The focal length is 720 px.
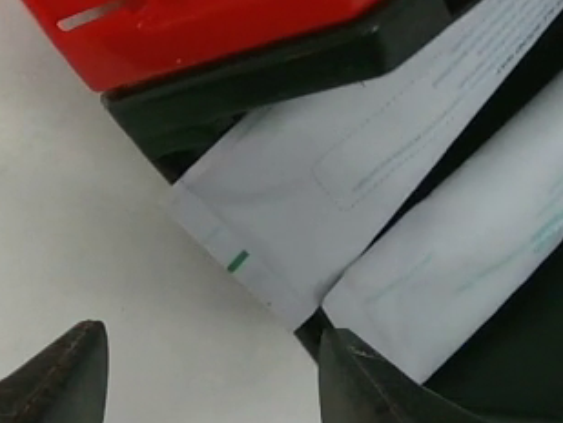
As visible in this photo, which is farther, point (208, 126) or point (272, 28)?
point (208, 126)

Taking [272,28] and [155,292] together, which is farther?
[155,292]

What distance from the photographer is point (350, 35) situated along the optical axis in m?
0.114

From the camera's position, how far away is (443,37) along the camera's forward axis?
0.502 ft

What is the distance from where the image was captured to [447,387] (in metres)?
0.196

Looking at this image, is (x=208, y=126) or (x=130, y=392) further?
(x=130, y=392)

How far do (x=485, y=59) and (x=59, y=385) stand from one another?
113 millimetres

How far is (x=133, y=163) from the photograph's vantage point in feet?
0.623

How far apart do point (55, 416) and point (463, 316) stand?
0.122 m

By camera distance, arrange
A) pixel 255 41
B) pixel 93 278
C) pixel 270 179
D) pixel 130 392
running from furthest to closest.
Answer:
pixel 130 392
pixel 93 278
pixel 270 179
pixel 255 41

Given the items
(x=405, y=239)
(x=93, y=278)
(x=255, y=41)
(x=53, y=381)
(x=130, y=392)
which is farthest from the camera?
(x=130, y=392)

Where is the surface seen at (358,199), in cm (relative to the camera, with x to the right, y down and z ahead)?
(1.7, -0.3, 16.4)

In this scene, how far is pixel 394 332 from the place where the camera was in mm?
182

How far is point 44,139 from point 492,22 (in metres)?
0.108

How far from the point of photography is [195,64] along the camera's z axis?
0.136m

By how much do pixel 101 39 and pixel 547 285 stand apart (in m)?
0.135

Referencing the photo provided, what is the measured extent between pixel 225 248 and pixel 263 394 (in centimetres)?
10.4

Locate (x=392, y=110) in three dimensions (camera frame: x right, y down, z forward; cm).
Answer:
(2.3, -2.1, 15.5)

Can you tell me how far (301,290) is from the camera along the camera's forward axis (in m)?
0.166

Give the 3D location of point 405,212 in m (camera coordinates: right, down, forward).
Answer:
(0.030, 0.000, 0.178)

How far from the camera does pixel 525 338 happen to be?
0.194 meters

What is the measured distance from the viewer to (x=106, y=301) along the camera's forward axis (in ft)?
0.666

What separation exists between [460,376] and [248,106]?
104 millimetres
